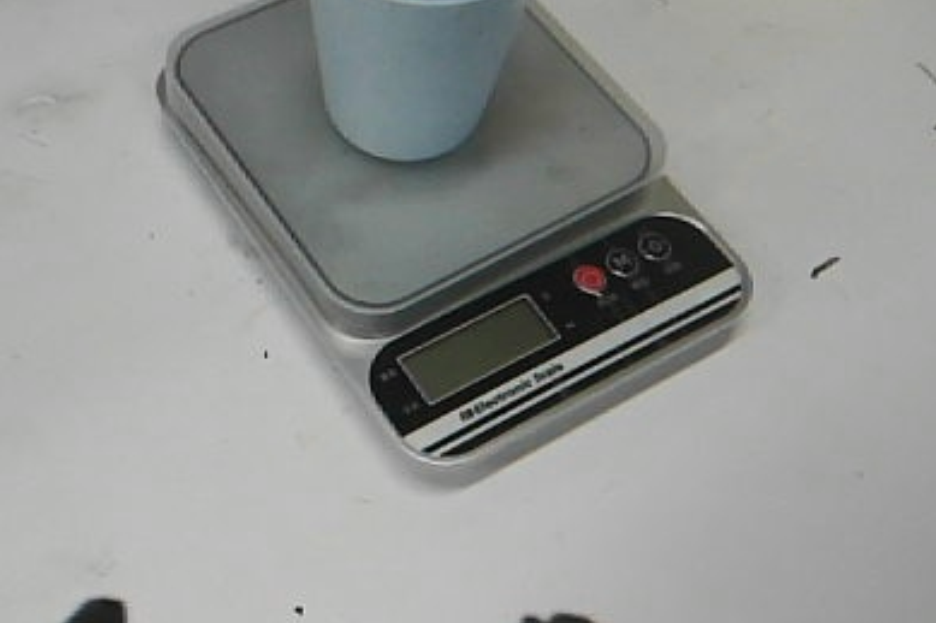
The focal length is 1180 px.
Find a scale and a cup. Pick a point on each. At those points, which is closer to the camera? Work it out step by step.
Scale: at (496, 287), depth ≈ 41.1 cm
Cup: at (417, 27), depth ≈ 34.8 cm
Depths: 34.8 < 41.1
Closer to the camera: cup
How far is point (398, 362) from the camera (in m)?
0.396
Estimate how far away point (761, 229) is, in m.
0.455
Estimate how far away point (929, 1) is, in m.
0.519
